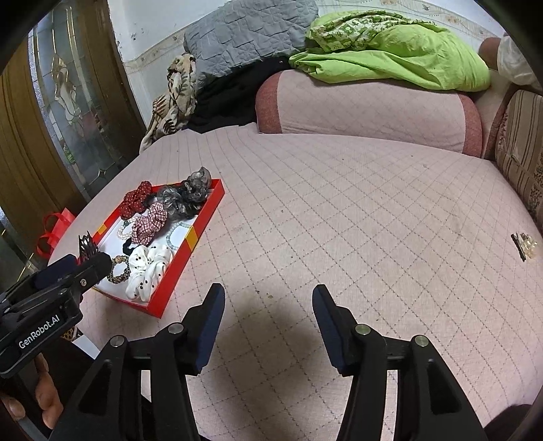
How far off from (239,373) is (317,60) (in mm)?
746

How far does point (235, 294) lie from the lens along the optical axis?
0.24 meters

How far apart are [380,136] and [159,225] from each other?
618 mm

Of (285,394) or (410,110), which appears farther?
(410,110)

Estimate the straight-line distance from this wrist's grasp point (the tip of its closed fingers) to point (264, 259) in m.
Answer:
0.14

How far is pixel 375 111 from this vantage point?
0.47 metres

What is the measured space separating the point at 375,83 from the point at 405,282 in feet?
1.90

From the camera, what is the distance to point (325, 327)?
89 millimetres

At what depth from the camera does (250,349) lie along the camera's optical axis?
18.7 centimetres

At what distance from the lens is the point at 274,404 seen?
145mm

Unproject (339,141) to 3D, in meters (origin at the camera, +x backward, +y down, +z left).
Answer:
(-0.494, -0.247, -0.192)

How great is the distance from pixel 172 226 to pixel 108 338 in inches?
8.65

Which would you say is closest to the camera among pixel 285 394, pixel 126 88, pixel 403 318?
pixel 285 394

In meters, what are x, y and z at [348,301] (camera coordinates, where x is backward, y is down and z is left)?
(-0.207, 0.073, -0.087)

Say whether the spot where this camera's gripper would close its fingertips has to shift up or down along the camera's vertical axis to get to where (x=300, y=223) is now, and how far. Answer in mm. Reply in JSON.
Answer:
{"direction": "up", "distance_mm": 52}

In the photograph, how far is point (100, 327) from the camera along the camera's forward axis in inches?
8.64

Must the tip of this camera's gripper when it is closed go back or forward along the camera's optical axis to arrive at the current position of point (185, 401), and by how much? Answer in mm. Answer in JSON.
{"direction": "back", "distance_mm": 87}

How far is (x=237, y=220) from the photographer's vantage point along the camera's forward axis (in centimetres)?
33.1

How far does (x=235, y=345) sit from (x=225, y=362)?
22 millimetres

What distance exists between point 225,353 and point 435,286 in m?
0.26

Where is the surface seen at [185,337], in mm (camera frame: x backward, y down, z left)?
(-68, 39, 31)

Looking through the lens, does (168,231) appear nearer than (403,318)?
No

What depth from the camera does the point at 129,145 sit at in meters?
0.99

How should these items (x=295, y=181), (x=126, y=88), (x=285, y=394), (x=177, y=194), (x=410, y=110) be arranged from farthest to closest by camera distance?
(x=126, y=88)
(x=410, y=110)
(x=295, y=181)
(x=177, y=194)
(x=285, y=394)

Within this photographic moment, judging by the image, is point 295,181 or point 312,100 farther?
point 312,100

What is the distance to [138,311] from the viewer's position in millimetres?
231

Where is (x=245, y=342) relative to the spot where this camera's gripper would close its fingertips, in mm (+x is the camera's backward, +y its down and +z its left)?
(-64, 74, 24)
